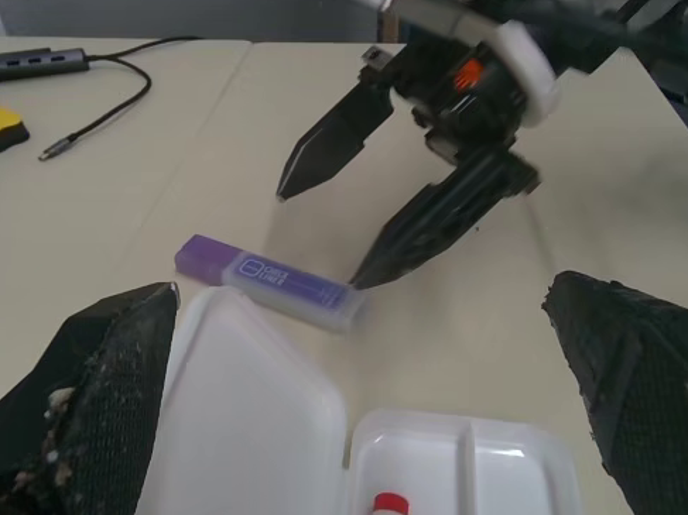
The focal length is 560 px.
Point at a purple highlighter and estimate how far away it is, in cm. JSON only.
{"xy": [324, 302], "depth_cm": 29.0}
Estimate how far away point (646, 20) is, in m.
0.216
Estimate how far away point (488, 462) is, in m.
0.232
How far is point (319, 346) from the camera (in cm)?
28.4
